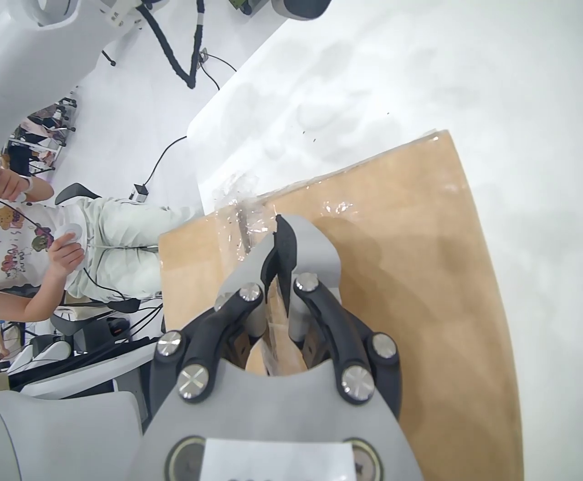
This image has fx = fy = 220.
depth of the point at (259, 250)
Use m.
0.113
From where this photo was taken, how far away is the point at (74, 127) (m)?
2.690
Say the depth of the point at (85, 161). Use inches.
91.9
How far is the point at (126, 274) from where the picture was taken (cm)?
72.3
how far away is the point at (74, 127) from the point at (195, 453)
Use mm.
4046
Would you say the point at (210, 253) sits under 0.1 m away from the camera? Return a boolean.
False
